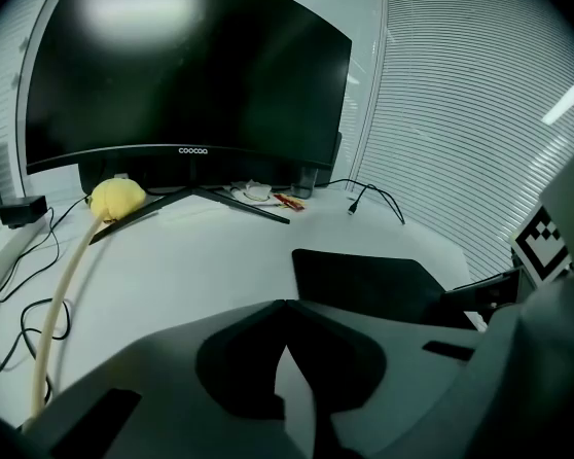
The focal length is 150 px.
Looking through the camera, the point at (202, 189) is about 11.2in away.
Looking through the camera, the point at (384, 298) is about 6.3in away.
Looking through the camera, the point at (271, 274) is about 6.8in away.
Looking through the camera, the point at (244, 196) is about 12.7in away.
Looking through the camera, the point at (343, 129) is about 23.2in away.
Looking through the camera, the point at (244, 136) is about 9.0in away.
